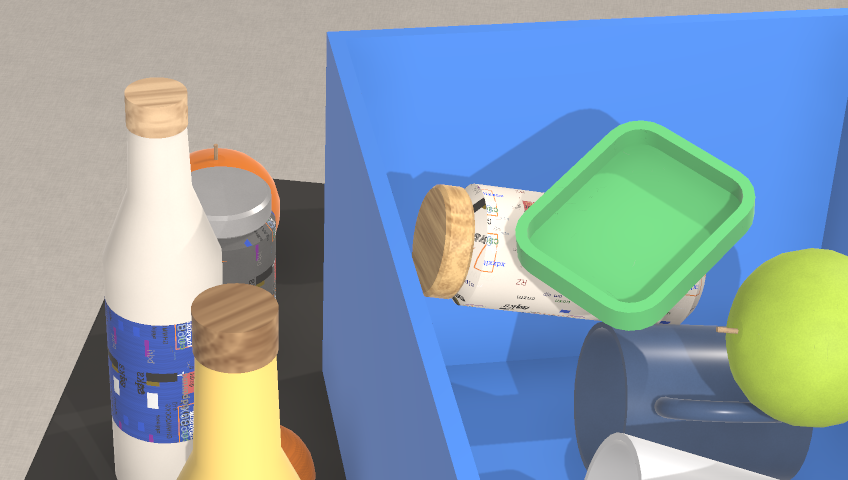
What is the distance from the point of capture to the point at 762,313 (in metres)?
0.910

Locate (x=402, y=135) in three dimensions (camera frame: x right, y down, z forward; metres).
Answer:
(-0.012, -0.056, 1.070)

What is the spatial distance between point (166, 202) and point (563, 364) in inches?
11.80

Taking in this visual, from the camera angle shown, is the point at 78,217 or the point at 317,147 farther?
the point at 317,147

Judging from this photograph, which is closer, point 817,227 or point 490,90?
point 490,90

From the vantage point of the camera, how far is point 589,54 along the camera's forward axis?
3.485 feet

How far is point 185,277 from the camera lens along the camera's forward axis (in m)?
0.981

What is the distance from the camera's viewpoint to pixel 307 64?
3426 mm

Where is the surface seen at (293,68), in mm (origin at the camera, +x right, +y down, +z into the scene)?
(-224, -294, 3412)

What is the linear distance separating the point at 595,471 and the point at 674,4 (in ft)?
9.496

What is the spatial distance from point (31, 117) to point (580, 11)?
1032mm

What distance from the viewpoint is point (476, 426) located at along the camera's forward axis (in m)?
1.113

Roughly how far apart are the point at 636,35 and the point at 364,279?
219mm

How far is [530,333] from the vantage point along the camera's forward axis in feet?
3.799

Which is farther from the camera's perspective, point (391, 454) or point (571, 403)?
point (571, 403)

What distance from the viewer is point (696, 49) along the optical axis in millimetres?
1072

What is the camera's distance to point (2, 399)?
2.613 metres

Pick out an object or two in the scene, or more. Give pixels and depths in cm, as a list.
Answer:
- mug [677, 399]: 95.7 cm
